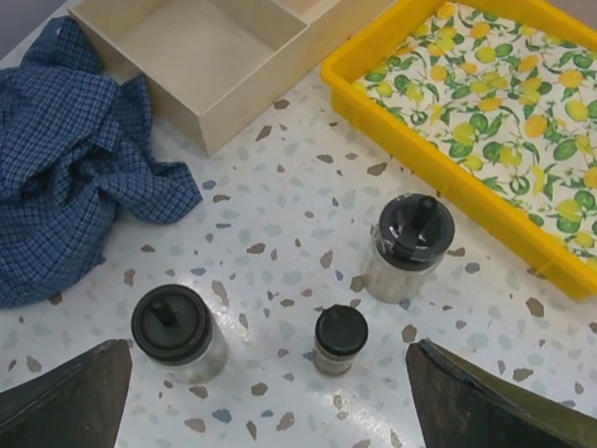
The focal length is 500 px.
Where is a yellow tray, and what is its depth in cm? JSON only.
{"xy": [492, 217], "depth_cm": 49.6}
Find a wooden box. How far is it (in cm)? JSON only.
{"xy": [219, 46], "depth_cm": 61.3}
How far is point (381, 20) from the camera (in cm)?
54.5
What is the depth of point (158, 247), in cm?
53.2
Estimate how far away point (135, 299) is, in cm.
51.3
